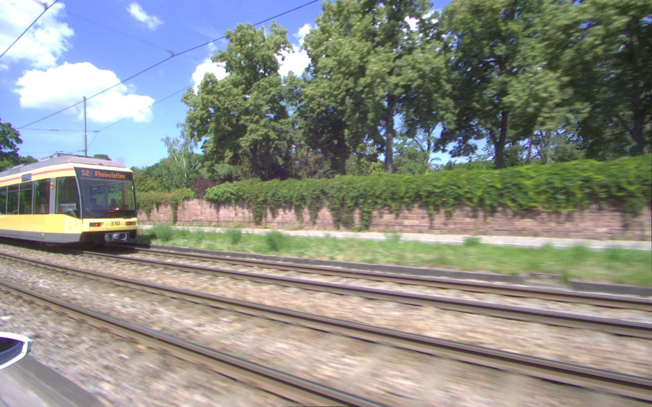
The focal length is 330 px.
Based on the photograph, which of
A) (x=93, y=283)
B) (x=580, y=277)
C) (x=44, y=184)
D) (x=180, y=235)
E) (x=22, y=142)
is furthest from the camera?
(x=22, y=142)

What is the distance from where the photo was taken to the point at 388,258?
8501 mm

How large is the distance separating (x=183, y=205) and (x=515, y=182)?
21.7 m

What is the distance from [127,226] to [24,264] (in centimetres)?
291

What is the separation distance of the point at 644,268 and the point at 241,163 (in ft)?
90.0

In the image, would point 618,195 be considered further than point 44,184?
No

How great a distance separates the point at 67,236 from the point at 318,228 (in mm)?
11041

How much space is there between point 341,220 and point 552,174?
9.55 m

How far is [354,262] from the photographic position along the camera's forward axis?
8.54 m

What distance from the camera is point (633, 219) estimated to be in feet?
38.0

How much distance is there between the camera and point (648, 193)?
11.3 metres

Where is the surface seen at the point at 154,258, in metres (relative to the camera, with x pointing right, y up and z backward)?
(-5.56, -1.52, -10.79)

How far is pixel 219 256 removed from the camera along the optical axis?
414 inches

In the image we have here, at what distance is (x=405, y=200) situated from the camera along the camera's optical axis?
15.8 meters

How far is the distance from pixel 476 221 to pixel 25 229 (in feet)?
61.7

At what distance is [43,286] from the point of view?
6.95m

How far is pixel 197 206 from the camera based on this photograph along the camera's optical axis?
24.1 metres

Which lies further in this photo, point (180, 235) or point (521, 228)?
point (180, 235)

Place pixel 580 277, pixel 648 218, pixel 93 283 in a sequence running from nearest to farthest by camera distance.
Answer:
pixel 580 277, pixel 93 283, pixel 648 218

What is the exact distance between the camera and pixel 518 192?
13.2 meters

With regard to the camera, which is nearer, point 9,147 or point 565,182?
point 565,182

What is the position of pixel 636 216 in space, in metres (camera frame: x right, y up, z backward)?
(10.79, -0.24, -11.58)

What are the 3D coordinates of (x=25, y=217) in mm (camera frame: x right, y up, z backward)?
(-12345, -319, -13673)
